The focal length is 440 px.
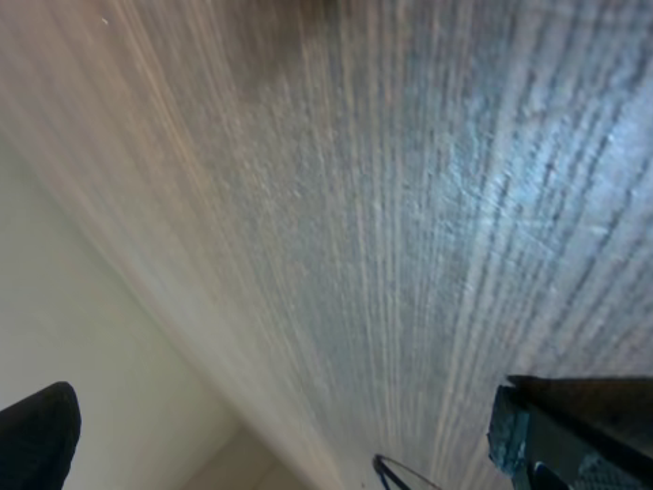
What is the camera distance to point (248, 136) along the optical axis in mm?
101

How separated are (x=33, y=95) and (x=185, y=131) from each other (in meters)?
0.159

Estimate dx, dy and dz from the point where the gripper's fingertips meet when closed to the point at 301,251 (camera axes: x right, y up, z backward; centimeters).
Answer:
(0.0, 3.3, -3.0)

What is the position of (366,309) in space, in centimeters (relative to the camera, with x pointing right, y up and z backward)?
(1.1, -1.8, -12.1)

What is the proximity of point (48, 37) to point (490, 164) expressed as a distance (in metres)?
0.157

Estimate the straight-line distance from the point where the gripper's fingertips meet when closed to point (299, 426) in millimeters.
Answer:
278

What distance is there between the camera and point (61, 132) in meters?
0.230

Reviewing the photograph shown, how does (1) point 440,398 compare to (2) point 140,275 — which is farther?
(2) point 140,275

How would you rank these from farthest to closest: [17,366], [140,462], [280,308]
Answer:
1. [140,462]
2. [17,366]
3. [280,308]

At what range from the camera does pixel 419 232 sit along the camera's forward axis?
0.083 m

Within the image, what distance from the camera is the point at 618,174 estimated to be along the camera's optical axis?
0.052 m

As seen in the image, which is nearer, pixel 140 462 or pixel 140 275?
pixel 140 275

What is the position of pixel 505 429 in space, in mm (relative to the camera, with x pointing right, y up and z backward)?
(38, -39, -97)

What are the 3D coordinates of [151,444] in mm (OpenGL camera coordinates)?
(-319, -364, -780)

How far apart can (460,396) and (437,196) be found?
68mm

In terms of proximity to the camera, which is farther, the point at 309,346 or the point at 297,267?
the point at 309,346

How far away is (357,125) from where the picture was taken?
2.95 inches

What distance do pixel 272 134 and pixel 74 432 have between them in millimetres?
76

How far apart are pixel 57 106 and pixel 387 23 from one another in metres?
0.201

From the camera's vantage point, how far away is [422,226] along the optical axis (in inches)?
3.21

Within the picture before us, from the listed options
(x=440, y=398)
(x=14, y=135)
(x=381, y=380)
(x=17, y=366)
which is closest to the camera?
(x=440, y=398)

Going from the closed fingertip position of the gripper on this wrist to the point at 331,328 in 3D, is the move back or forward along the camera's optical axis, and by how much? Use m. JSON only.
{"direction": "forward", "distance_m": 0.056}

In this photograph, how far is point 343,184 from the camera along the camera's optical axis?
0.292ft

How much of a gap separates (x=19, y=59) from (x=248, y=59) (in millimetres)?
174

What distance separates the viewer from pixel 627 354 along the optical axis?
0.228ft

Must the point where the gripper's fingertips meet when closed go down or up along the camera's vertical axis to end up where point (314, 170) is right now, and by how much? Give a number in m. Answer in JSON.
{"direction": "up", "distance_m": 0.050}

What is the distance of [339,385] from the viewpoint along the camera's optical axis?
0.621 ft
